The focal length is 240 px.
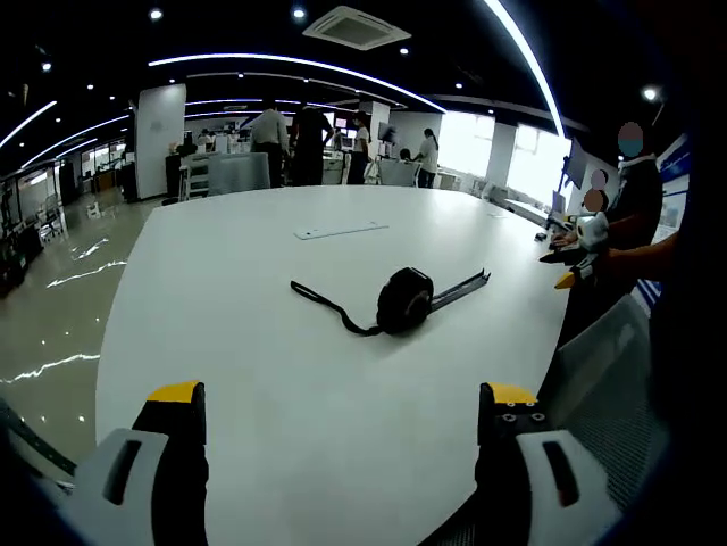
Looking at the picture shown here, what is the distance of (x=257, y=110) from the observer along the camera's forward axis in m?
5.33

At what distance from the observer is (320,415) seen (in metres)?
0.22

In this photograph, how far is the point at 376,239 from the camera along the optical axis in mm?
643

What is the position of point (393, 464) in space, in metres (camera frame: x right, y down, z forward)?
(0.039, 0.181, 0.179)

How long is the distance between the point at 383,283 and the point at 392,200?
77.7 centimetres

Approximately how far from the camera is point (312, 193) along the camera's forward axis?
3.412ft

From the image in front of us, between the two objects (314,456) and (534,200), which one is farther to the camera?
(534,200)

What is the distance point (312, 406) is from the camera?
230 mm

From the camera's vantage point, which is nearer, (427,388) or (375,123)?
(427,388)

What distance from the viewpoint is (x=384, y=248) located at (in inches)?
23.52

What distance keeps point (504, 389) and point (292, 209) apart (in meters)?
0.81

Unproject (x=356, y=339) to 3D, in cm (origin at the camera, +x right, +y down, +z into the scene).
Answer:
(0.3, 8.4, 32.4)

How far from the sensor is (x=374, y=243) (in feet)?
2.01

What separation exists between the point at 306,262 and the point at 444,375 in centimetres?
34.2

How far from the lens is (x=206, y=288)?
0.37 metres

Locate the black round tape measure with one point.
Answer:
[406,298]

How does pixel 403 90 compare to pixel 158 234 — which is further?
pixel 403 90

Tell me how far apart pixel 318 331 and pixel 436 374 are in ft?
0.56
